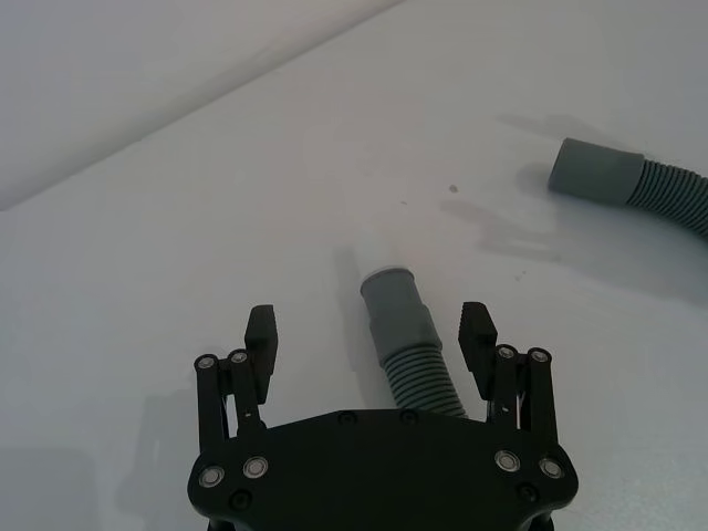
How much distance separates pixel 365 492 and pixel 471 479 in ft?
0.074

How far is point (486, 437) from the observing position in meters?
0.100

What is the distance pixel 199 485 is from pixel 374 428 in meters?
0.041

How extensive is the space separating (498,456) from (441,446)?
0.49 inches

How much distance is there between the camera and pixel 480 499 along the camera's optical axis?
3.43 inches

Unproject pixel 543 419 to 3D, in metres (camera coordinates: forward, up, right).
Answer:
(0.115, -0.041, 0.051)

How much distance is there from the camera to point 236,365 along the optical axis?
145 millimetres

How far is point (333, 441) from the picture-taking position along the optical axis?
10.1cm

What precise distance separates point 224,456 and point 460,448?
0.055 m

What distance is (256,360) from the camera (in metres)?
0.150

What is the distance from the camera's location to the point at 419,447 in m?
0.098

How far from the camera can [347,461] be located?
9.6cm

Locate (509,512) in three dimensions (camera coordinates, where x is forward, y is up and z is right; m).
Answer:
(0.085, -0.048, 0.031)

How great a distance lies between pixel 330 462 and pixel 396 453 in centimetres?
1.5

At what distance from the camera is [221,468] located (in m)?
0.099

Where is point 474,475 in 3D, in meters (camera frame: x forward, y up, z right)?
(0.092, -0.044, 0.026)

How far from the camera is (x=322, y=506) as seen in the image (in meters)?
0.089
